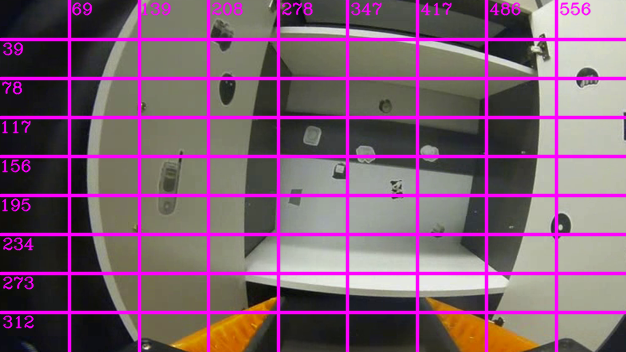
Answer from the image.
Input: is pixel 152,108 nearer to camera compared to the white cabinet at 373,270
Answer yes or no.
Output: Yes.
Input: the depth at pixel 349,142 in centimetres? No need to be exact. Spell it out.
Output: Sixty-two centimetres.
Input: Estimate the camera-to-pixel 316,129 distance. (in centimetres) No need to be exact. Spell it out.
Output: Sixty-three centimetres.
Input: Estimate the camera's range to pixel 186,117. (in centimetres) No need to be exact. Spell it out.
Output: Twenty-two centimetres.
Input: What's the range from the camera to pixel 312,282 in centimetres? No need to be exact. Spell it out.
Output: Thirty-eight centimetres.
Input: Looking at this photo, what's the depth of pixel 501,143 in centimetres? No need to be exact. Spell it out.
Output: Forty-five centimetres.
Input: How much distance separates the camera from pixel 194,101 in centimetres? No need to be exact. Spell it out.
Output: Twenty-three centimetres.
